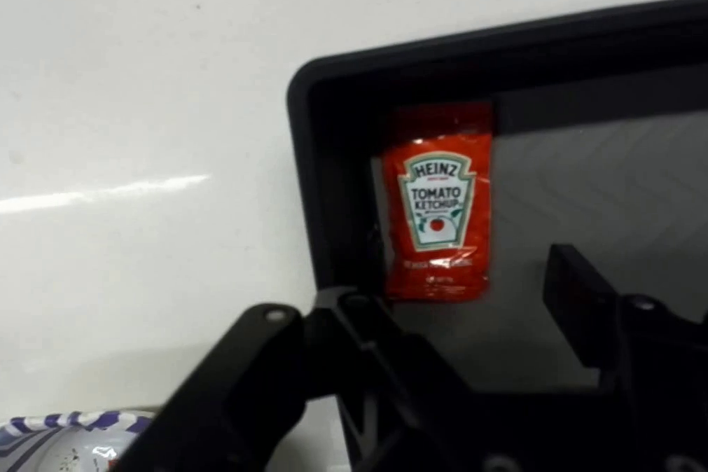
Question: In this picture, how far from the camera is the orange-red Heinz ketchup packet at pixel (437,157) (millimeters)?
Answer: about 178 millimeters

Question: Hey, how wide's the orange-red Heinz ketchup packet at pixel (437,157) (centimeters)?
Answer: about 3.6 centimeters

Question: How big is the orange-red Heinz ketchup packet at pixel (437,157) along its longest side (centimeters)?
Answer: about 7.1 centimeters

